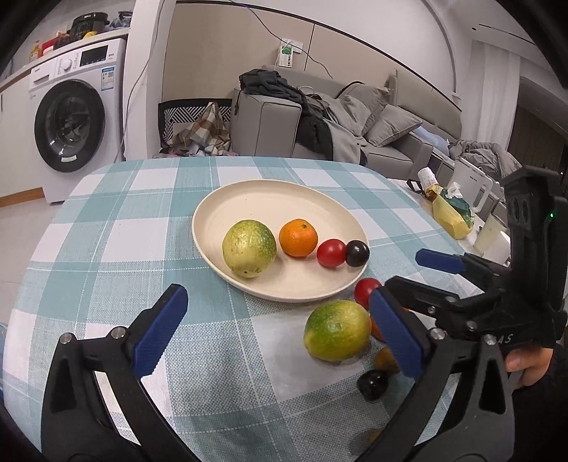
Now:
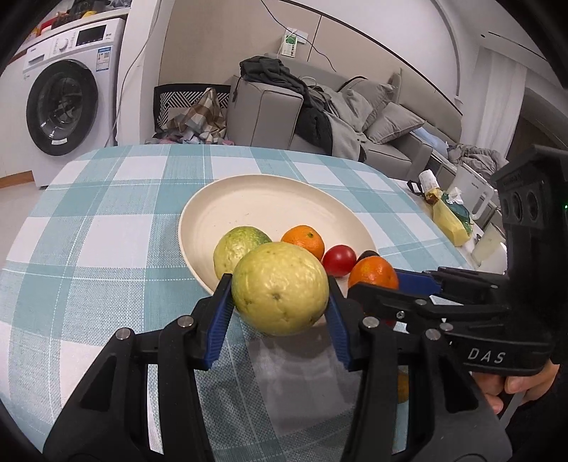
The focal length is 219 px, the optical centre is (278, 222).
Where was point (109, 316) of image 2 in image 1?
[131, 300]
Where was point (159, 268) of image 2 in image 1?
[176, 260]
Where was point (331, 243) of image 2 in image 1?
[325, 236]
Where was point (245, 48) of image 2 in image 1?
[243, 61]
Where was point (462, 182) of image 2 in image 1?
[460, 176]
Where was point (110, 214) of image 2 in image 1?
[129, 218]
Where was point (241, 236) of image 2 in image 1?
[245, 226]
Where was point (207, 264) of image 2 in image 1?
[217, 254]
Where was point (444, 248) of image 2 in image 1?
[440, 239]
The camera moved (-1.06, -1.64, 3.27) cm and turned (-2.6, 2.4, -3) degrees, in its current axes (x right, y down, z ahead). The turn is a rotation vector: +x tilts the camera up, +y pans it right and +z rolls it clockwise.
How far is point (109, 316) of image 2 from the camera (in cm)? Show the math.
Same point in image 1: (131, 300)
Lens distortion: too large to triangulate
Depth by eye: about 11.8 cm
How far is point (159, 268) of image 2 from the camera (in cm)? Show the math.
Same point in image 1: (176, 260)
Lens distortion: too large to triangulate
Depth by eye: about 16.6 cm
